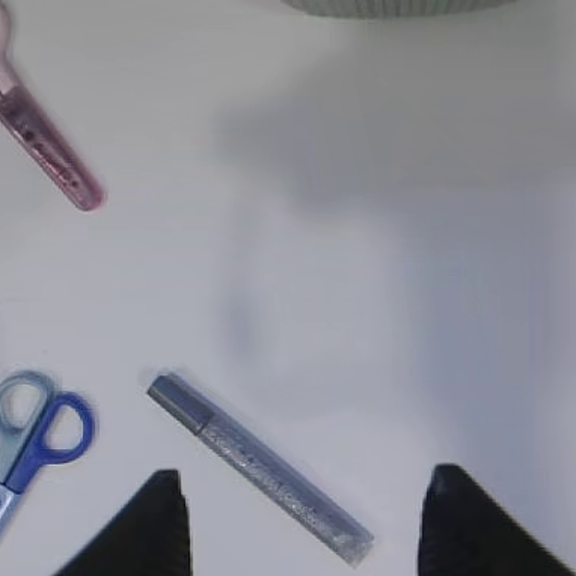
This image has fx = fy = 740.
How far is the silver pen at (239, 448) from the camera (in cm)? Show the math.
True size: about 12.9 cm
Opposite edges: (155, 379), (366, 553)
Size in the image = sqrt((366 - 155)^2 + (553 - 379)^2) = 273 px
Distance = focal length * true size / size in the image = 740 * 12.9 / 273 = 35.0 cm
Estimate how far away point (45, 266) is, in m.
0.368
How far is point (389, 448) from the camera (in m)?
0.352
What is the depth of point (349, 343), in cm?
35.2
